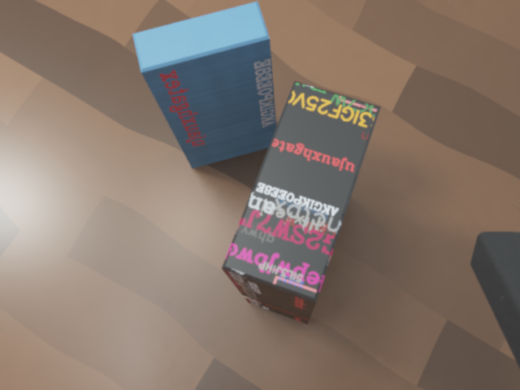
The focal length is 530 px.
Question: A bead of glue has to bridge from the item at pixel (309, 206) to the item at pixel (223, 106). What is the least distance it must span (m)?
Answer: 0.018

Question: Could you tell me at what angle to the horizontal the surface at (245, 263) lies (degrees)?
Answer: 0

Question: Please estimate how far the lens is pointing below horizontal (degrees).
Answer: 72

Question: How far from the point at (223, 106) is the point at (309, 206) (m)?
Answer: 0.068

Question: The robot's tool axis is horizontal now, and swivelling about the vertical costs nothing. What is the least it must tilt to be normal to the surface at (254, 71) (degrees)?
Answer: 0

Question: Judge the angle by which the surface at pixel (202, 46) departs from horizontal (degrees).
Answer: 0

